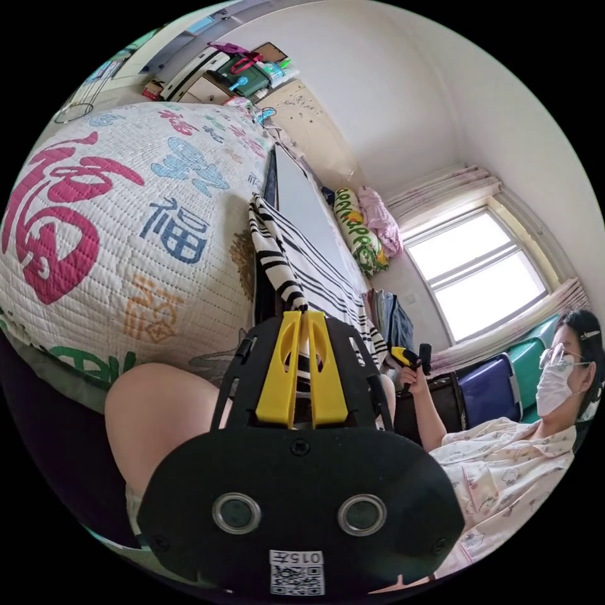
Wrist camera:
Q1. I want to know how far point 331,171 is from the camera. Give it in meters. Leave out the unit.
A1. 2.87

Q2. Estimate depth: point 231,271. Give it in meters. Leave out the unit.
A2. 0.34

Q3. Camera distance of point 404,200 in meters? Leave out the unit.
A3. 2.93

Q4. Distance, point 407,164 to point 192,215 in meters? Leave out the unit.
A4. 4.30

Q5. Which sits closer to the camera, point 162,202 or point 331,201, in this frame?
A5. point 162,202

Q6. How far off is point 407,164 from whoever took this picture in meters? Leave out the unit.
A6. 2.54

